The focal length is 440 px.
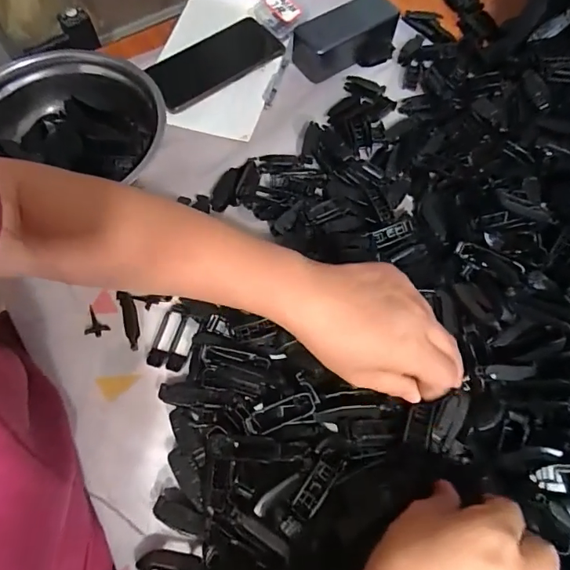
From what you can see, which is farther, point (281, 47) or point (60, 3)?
point (60, 3)

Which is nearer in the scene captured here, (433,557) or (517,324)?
(433,557)

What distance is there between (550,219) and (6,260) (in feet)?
1.389

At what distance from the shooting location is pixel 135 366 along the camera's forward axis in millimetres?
400

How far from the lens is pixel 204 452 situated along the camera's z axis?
1.189ft

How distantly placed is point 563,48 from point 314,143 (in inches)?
10.59

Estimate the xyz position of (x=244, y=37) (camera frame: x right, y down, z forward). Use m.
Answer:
(-0.052, -0.314, 0.527)

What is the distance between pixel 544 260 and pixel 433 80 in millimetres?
253

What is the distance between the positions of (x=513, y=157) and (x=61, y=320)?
46.2 cm

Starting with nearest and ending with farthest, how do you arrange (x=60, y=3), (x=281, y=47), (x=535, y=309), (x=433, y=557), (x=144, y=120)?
(x=433, y=557)
(x=535, y=309)
(x=144, y=120)
(x=281, y=47)
(x=60, y=3)

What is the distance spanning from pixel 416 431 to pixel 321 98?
1.225 ft

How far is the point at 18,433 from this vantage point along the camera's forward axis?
242mm

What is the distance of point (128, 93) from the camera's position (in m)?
0.460

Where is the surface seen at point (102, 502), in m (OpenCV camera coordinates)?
(-0.140, 0.163, 0.358)

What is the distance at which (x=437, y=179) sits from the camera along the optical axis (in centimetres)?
45.6

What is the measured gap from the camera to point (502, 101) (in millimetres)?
459

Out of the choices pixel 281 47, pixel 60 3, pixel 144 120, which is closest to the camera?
pixel 144 120

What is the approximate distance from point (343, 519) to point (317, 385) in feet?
0.297

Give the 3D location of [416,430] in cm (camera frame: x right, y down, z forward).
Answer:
(9.6, 10.3, 33.7)

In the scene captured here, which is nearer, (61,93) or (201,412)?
(201,412)

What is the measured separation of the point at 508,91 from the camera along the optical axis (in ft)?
1.502

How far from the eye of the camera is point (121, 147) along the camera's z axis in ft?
1.399

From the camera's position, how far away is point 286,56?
0.519 metres
